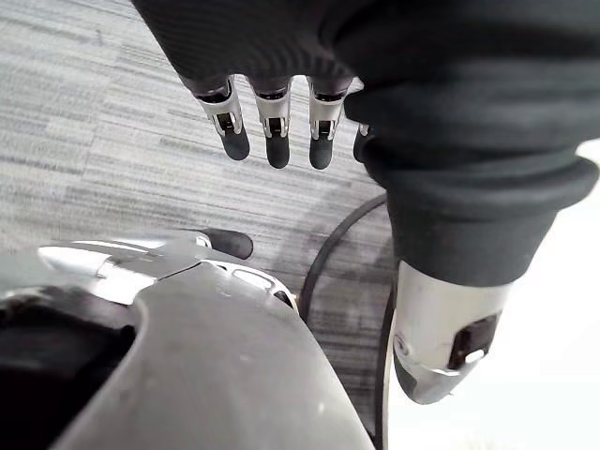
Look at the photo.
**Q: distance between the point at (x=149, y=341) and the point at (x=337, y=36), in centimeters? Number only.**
10.5

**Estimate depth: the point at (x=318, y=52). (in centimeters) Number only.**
7.8

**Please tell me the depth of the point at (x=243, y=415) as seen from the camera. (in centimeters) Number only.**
7.2

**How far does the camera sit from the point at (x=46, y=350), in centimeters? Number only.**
9.2

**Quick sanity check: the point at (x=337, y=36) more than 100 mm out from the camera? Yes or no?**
No

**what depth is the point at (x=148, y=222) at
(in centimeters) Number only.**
52.8

